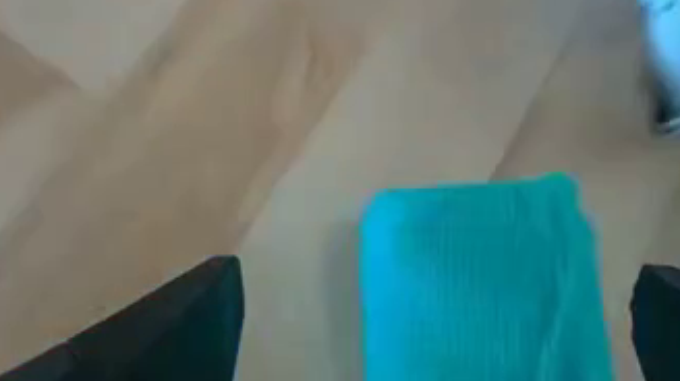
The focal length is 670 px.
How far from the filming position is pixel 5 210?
5.87 inches

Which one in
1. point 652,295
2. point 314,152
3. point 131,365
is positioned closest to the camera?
point 131,365

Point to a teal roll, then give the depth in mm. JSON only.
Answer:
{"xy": [486, 324], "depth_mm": 120}

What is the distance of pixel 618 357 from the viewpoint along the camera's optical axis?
170 mm

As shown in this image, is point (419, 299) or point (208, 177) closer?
point (419, 299)

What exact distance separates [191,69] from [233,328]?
79 millimetres

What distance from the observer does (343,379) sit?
0.514 ft

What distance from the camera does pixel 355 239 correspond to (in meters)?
0.162

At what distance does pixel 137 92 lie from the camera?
15.8 centimetres

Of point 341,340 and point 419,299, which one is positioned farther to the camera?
point 341,340

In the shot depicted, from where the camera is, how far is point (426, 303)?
0.400 ft

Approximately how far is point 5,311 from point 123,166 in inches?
1.53

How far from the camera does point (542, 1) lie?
0.597 feet

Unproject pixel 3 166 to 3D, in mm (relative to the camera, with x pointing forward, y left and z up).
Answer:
(150, 73, 5)

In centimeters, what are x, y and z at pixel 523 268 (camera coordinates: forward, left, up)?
(12.2, -3.4, -1.4)

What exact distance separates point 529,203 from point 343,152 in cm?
5.5

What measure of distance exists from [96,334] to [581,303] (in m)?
0.085

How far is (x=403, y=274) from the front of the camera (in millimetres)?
124
